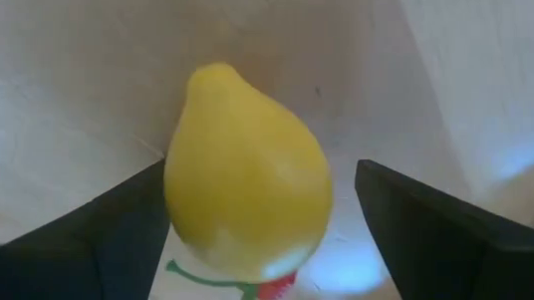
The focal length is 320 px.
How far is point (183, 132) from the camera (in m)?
0.080
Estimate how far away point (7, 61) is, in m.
0.080
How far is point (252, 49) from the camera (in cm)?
8.6
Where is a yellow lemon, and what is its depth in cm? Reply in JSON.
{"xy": [244, 180], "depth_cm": 7.3}
